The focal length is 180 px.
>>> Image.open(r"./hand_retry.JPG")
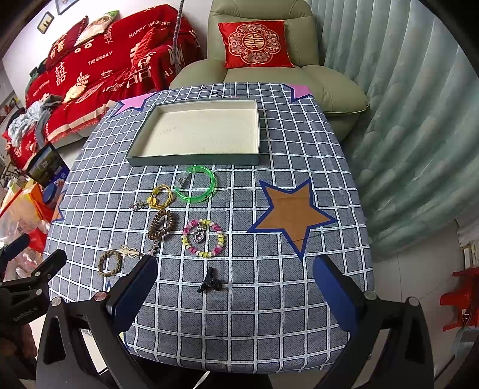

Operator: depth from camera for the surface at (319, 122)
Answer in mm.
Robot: Approx. 420 millimeters.
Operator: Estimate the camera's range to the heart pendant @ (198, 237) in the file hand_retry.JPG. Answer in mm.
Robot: Approx. 296 millimeters.
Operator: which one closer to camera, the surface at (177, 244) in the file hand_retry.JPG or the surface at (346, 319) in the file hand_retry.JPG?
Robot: The surface at (346, 319) in the file hand_retry.JPG.
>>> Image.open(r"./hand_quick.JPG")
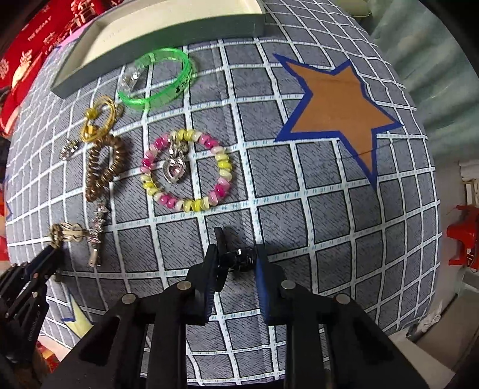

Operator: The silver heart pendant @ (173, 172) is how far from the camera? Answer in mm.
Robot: Approx. 131 millimeters.
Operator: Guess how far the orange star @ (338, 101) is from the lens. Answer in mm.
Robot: Approx. 134 millimeters.
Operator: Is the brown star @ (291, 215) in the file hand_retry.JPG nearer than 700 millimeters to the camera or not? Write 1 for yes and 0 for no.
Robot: 1
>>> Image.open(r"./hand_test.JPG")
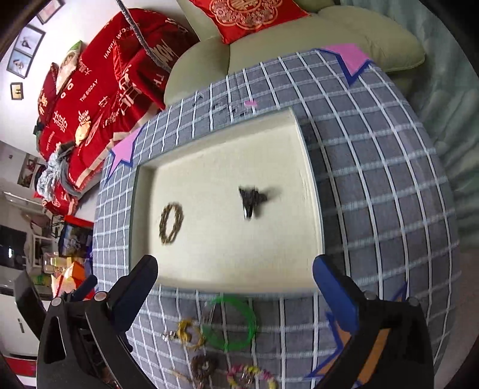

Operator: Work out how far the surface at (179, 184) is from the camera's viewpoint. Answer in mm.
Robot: Approx. 290 millimeters.
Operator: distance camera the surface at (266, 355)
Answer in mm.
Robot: Approx. 171 millimeters.
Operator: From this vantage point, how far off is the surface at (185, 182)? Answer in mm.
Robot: Approx. 284 millimeters.
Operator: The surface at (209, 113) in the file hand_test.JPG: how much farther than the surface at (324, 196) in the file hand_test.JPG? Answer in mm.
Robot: Approx. 113 millimeters.
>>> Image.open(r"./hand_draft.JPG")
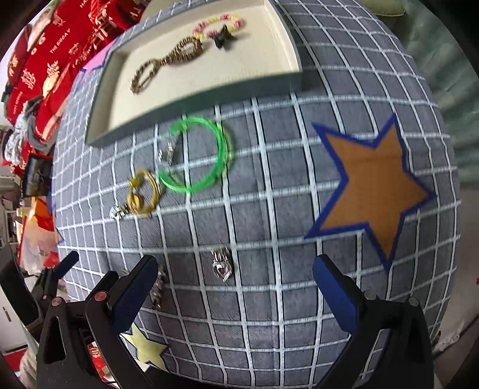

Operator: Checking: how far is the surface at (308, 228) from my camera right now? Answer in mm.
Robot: Approx. 149 millimeters.
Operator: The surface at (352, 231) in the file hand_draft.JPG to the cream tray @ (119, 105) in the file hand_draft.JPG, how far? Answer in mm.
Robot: Approx. 341 millimeters.
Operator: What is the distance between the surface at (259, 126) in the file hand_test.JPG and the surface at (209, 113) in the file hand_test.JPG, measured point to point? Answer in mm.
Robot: Approx. 121 millimeters.
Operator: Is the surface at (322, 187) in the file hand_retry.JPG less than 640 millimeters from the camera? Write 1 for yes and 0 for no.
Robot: 1
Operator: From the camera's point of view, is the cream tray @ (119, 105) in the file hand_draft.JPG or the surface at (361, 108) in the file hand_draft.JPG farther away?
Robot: The cream tray @ (119, 105) in the file hand_draft.JPG.
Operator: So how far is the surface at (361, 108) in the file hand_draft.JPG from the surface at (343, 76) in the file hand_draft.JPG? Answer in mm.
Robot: Approx. 43 millimeters.
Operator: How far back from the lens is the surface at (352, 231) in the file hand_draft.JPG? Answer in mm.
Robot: Approx. 138 millimeters.
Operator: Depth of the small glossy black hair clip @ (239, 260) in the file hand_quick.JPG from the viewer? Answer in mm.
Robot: Approx. 121 millimeters.
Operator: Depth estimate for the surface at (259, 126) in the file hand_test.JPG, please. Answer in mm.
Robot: Approx. 235 millimeters.
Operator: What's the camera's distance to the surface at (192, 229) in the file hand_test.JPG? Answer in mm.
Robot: Approx. 257 millimeters.
